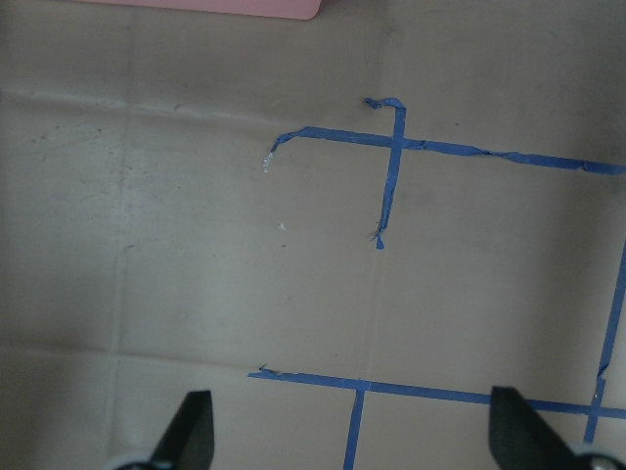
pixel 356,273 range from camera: 17.5 inches.
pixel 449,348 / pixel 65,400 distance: 15.4 inches.
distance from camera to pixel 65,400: 18.1 inches.
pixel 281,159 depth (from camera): 16.9 inches.
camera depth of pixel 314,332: 17.7 inches.
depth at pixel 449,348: 17.9 inches.
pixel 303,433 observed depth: 18.3 inches.
